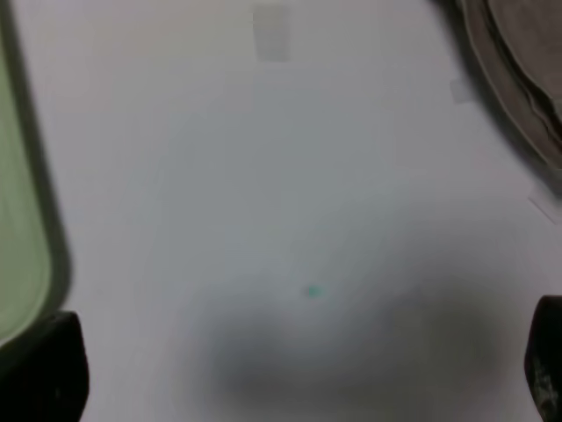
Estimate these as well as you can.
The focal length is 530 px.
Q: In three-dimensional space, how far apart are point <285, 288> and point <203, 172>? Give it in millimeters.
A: About 70 mm.
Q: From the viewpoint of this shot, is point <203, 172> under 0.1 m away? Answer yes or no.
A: No.
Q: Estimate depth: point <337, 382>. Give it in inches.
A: About 10.6 in.
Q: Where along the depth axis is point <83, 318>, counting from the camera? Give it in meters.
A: About 0.241 m.
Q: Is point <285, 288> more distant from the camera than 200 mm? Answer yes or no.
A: Yes.
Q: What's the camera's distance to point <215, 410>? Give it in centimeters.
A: About 25.2 cm.
